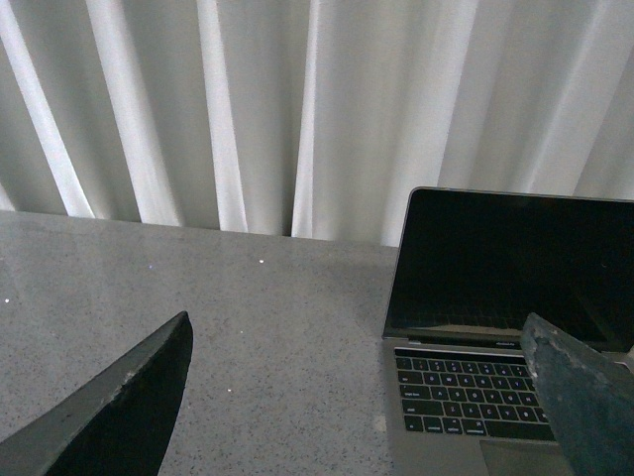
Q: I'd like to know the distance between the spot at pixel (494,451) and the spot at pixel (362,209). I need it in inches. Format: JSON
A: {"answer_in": 17}
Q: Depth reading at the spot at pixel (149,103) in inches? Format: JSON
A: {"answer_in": 23}
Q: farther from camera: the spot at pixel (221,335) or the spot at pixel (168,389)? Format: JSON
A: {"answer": "spot at pixel (221,335)"}
